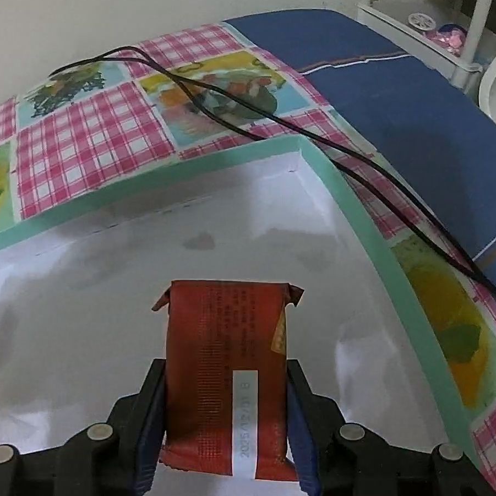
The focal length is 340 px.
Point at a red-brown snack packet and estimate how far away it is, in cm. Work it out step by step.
Position in the image: (225, 332)
Endpoints: (166, 378), (286, 381)
Span in the image = √((286 - 166)² + (381 - 378)²) = 120 px
True span ≈ 3.8 cm
Distance from the camera = focal length × true span / span in the image = 340 × 3.8 / 120 = 10.8 cm
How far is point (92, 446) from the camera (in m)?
0.07
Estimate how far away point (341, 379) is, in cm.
15.2
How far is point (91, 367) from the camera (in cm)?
16.4
